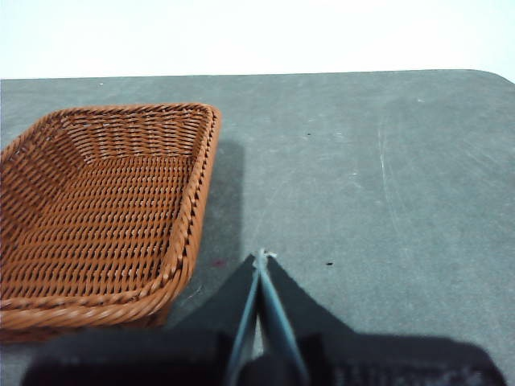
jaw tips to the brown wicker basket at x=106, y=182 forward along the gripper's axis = 9.0 inches
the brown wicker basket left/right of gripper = left
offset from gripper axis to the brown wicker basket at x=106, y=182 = left: 6.2 inches and down: 2.0 inches
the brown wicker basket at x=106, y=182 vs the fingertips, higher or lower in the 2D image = higher
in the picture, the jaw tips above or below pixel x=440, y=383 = above
